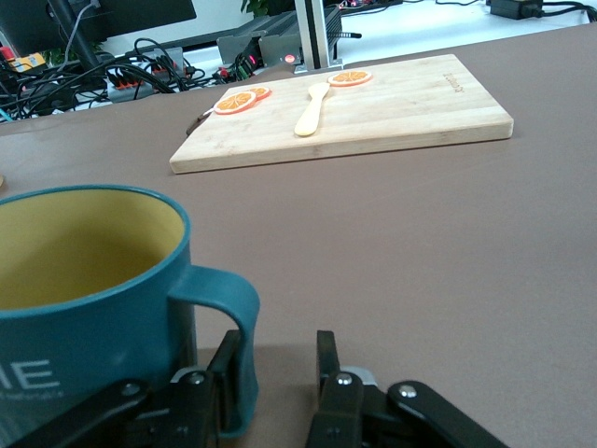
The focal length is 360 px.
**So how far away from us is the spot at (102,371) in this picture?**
4.0 inches

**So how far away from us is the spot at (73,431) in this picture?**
3.6 inches

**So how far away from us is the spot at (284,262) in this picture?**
9.6 inches

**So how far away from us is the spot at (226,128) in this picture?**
16.4 inches

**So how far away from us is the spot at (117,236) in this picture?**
5.7 inches

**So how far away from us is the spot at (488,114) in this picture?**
12.9 inches

